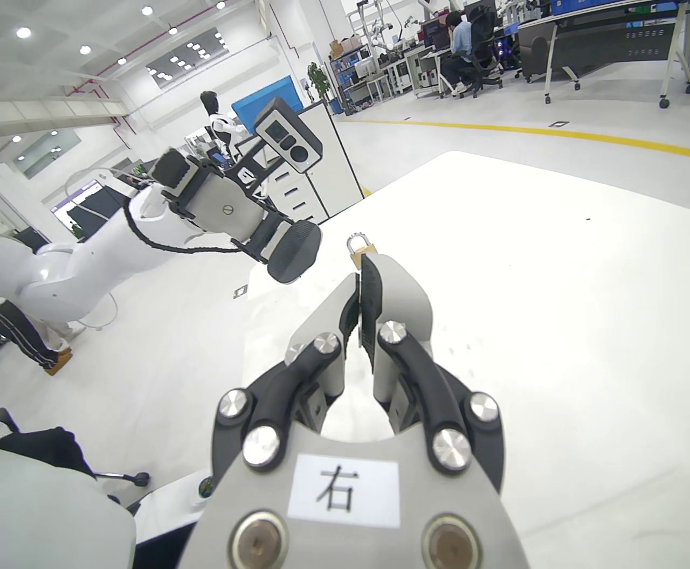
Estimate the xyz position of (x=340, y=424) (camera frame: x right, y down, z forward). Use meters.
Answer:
(-0.011, 0.160, 0.263)

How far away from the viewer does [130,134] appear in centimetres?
499.3

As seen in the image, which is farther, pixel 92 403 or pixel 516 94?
pixel 516 94

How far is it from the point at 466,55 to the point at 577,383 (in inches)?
183.47

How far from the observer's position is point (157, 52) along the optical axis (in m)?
4.67

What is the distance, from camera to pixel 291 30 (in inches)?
198.61

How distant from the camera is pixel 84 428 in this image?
167.7 cm

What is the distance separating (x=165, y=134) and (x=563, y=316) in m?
7.15

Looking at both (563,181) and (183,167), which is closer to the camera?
(183,167)

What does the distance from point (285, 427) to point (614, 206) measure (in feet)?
1.45

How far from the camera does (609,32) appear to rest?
1.86 metres

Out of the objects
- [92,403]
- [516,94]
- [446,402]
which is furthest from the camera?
[516,94]

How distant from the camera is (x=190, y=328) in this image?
6.582ft

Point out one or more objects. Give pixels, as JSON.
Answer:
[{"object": "small brass padlock", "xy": [360, 251]}]

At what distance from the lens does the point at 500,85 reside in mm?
3482

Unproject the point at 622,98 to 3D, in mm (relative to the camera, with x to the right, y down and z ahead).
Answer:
(2189, -1394, 1921)

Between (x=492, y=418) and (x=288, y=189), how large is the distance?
6.206 ft

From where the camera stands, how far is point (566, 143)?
70.13 inches
